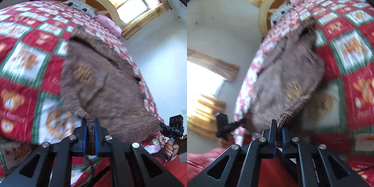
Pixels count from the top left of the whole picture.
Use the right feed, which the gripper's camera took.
[request] Depth estimate for the point at (x=213, y=88), please.
[reply] About 1.38 m.
[request] What's the camera's distance to the point at (x=234, y=55)?
[reply] Its depth is about 1.72 m.
[request] How far does the point at (x=207, y=138) lie from the point of view of this shot?
[reply] The depth is 1.04 m.
[request] Can you tell how far the point at (x=232, y=98) is from the camera?
[reply] About 1.54 m.
